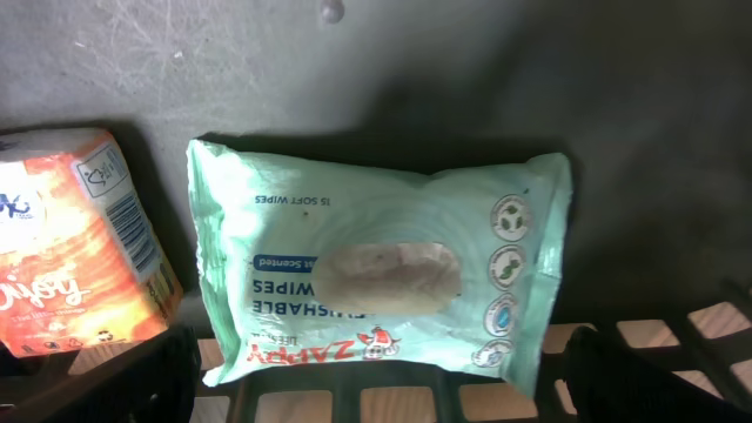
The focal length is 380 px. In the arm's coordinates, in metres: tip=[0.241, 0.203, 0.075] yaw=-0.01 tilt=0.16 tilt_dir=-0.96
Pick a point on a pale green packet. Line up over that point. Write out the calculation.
Pale green packet: at (283, 207)
Going straight down, the gripper lands at: (369, 293)
Error right in the picture ≈ -0.024 m
Error up in the picture ≈ 0.021 m
Picture right, in the arm's axes = (cos(yaw), sin(yaw)) = (cos(-0.01), sin(-0.01)) = (1.000, -0.010)
Picture up, in the arm's axes = (-sin(yaw), cos(yaw)) = (0.010, 1.000)
Move = error right × picture right + error up × picture up = -0.024 × (1.000, -0.010) + 0.021 × (0.010, 1.000) = (-0.024, 0.021) m
Goal = tip + move = (0.241, 0.203) + (-0.024, 0.021) = (0.217, 0.224) m
Distance to move = √((-0.024)² + 0.021²) = 0.032 m
Lined up before the move (within 0.02 m)? 0.032 ≥ 0.02, so no
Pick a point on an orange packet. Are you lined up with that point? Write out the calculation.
Orange packet: at (92, 291)
Going straight down, the gripper lands at: (369, 293)
Error right in the picture ≈ -0.088 m
Error up in the picture ≈ -0.009 m
Picture right, in the arm's axes = (cos(yaw), sin(yaw)) = (cos(-0.01), sin(-0.01)) = (1.000, -0.010)
Picture up, in the arm's axes = (-sin(yaw), cos(yaw)) = (0.010, 1.000)
Move = error right × picture right + error up × picture up = -0.088 × (1.000, -0.010) + (-0.009) × (0.010, 1.000) = (-0.088, -0.008) m
Goal = tip + move = (0.241, 0.203) + (-0.088, -0.008) = (0.153, 0.195) m
Distance to move = √((-0.088)² + (-0.008)²) = 0.088 m
Lined up (within 0.02 m)? 0.088 ≥ 0.02, so no
